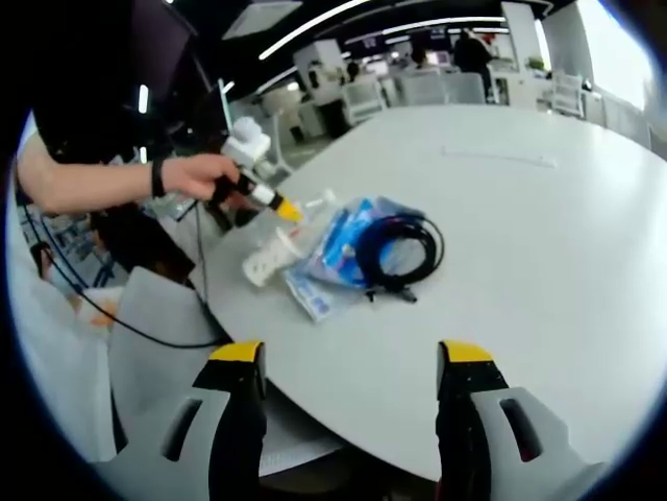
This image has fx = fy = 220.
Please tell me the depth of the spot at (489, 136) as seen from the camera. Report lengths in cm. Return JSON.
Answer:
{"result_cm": 46.7}
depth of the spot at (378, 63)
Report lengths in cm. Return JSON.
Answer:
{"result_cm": 254.7}
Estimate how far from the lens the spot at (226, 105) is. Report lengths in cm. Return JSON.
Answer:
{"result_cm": 45.2}
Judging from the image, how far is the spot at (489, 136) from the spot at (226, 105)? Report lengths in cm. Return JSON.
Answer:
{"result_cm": 72.8}
